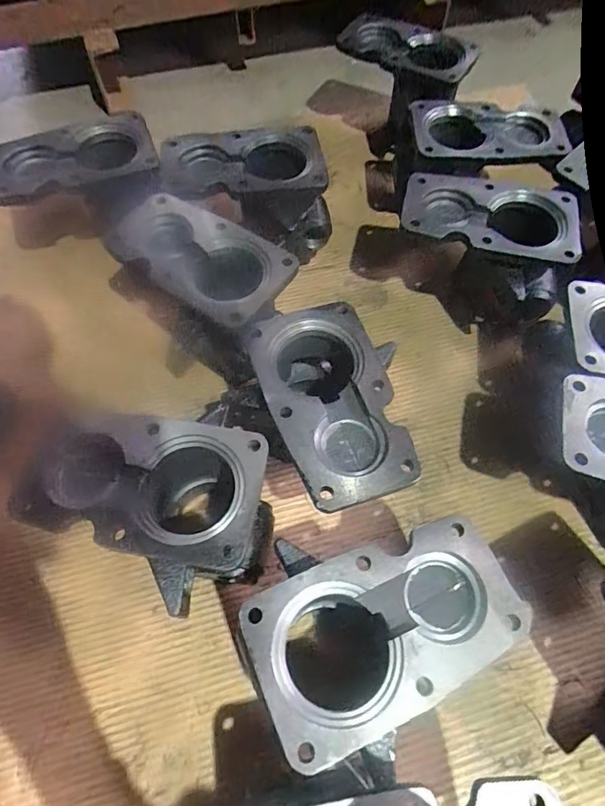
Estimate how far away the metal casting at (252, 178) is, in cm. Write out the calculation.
Opposite edges: (161, 178), (328, 178)
Real size ≈ 21.0 cm
Size in pixels = 328 − 161 = 167 px
Focal length ≈ 480 px
Depth = focal length × real size ÷ size in pixels = 480 × 21.0 ÷ 167 = 60.4 cm
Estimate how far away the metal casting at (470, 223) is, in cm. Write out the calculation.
Opposite edges: (402, 204), (580, 229)
Real size ≈ 21.5 cm
Size in pixels = √((580 − 402)² + (229 − 204)²) = 180 px
Depth = focal length × real size ÷ size in pixels = 480 × 21.5 ÷ 180 = 57.3 cm
